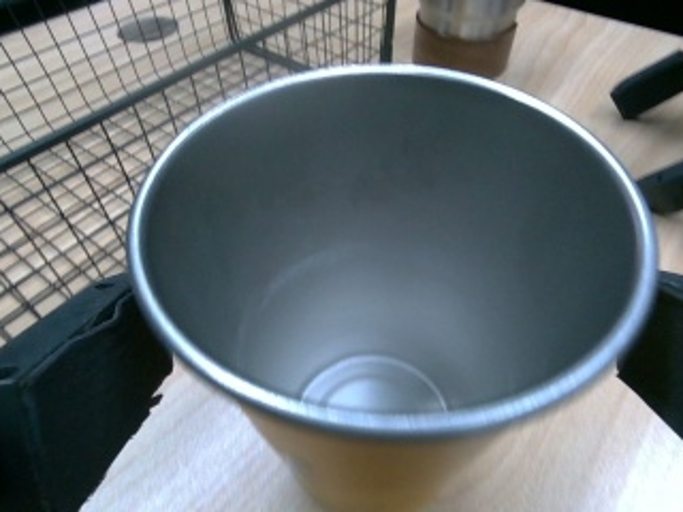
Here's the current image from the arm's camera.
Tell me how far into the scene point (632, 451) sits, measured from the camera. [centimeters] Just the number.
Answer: 15.8
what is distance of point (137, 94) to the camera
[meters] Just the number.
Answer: 0.163
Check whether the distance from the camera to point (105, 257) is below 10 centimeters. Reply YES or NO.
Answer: NO
